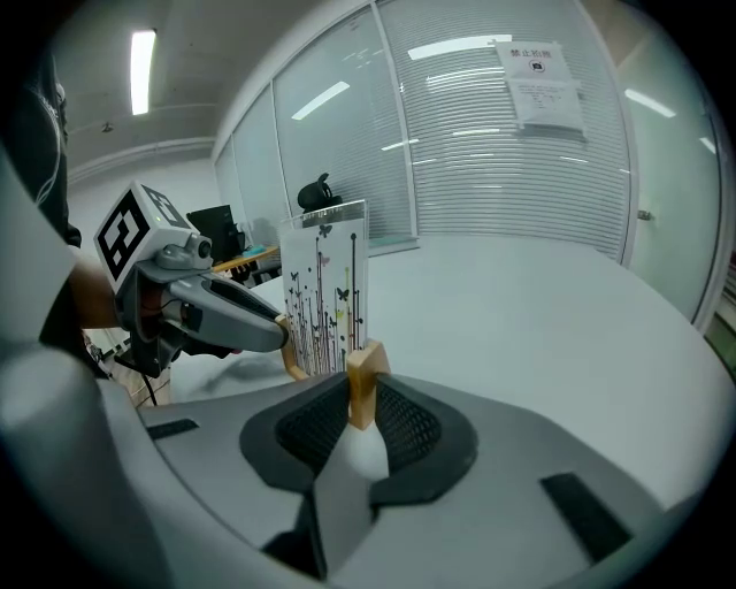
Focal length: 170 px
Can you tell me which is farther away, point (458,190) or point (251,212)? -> point (251,212)
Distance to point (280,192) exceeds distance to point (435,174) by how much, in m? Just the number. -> 0.739
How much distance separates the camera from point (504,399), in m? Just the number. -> 0.109
